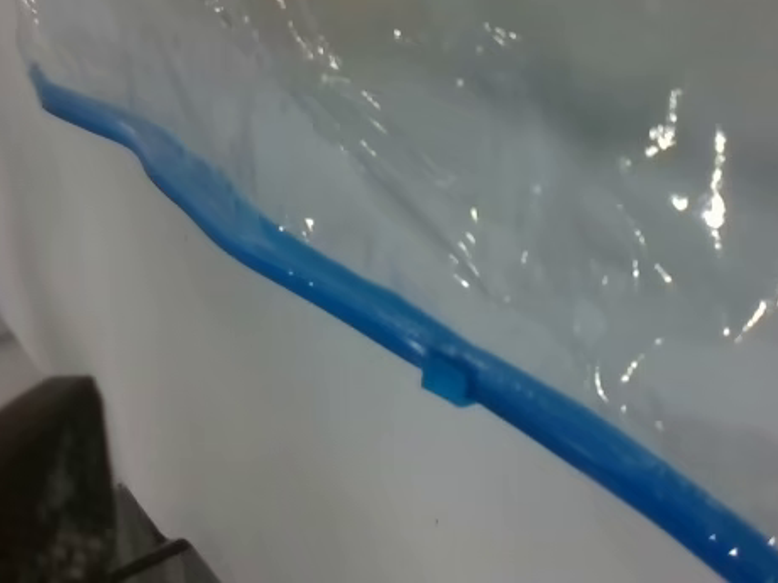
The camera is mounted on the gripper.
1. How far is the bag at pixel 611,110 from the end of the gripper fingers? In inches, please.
3.7
